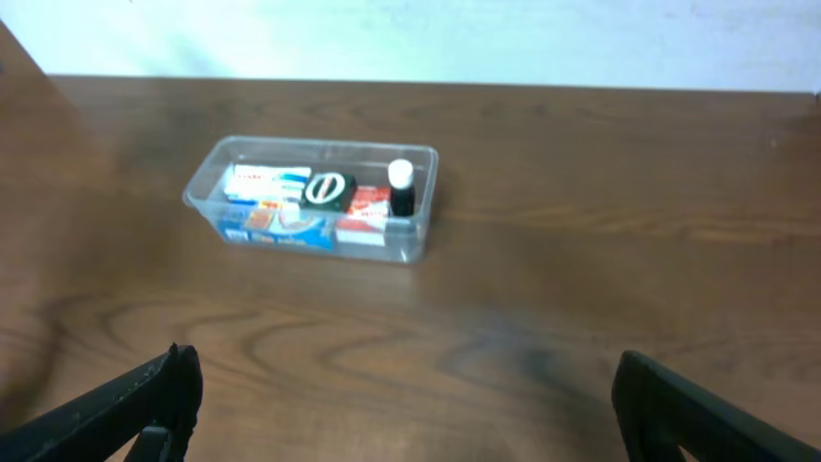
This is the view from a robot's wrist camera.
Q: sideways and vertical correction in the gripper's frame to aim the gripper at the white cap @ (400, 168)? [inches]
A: 0.4 inches to the left, 2.7 inches down
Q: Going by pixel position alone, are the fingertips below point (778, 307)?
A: yes
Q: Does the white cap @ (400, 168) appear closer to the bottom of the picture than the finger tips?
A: no
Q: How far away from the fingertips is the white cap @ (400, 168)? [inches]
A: around 16.4 inches
